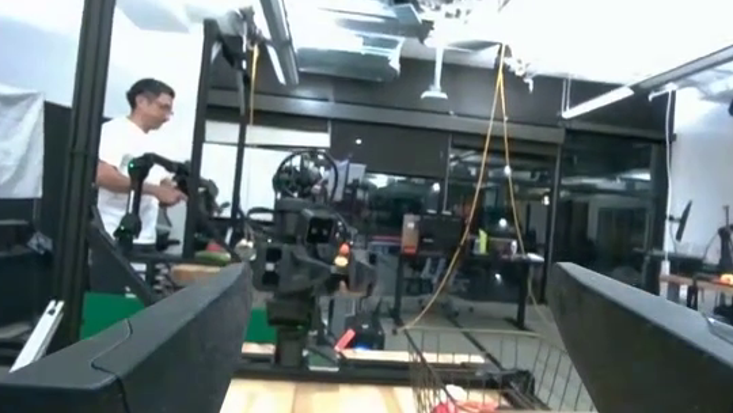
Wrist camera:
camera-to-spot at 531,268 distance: 4.43 metres
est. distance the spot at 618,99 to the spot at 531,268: 1.75 metres
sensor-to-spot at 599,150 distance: 4.85 metres
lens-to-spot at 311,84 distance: 4.57 metres
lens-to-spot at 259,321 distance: 1.49 metres
